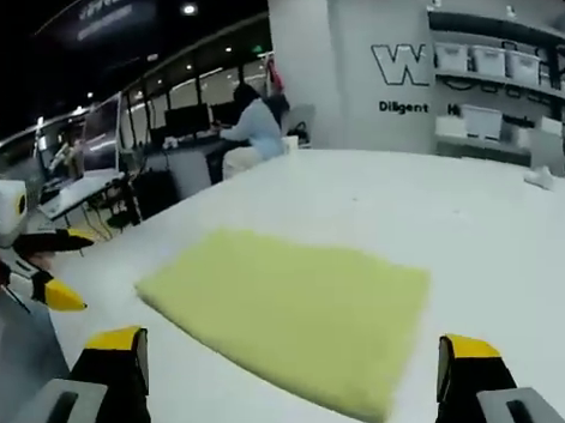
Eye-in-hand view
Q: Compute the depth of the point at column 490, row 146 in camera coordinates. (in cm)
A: Around 147.0cm
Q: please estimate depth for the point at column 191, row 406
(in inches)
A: Around 6.8in
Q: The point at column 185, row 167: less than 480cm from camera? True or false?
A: True
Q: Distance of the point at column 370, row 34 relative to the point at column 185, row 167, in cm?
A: Around 236.0cm
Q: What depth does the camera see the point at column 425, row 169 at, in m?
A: Around 0.740m
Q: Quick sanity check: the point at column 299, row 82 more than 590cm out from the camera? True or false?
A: False
